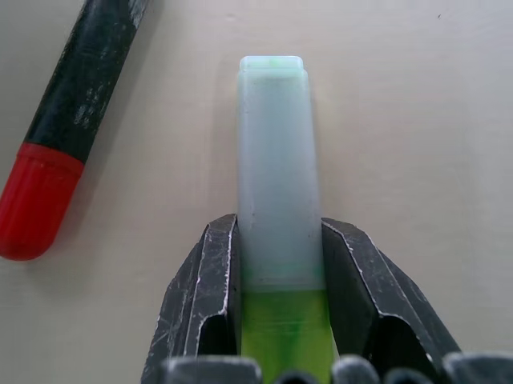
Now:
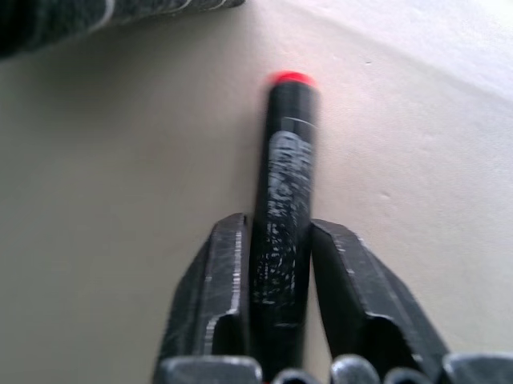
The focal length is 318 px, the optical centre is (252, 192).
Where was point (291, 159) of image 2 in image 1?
moved
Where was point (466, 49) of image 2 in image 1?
out of view
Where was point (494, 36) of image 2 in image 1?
out of view
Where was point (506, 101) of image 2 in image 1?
out of view
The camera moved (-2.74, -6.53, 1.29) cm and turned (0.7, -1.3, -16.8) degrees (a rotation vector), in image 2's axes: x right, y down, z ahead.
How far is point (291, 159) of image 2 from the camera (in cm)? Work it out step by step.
In image 1: it moved, so can't triangulate
Estimated depth ≈ 9.5 cm
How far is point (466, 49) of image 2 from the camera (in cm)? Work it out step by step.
In image 1: out of view, so can't triangulate
Estimated depth ≈ 13.2 cm
